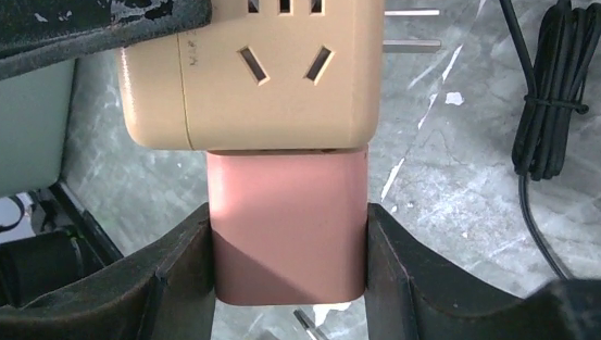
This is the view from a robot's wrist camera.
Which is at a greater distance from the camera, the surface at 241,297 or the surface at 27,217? The surface at 27,217
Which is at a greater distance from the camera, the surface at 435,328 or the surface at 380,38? The surface at 380,38
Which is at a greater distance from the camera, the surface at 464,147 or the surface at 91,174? The surface at 91,174
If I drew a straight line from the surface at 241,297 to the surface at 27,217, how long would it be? 19 in
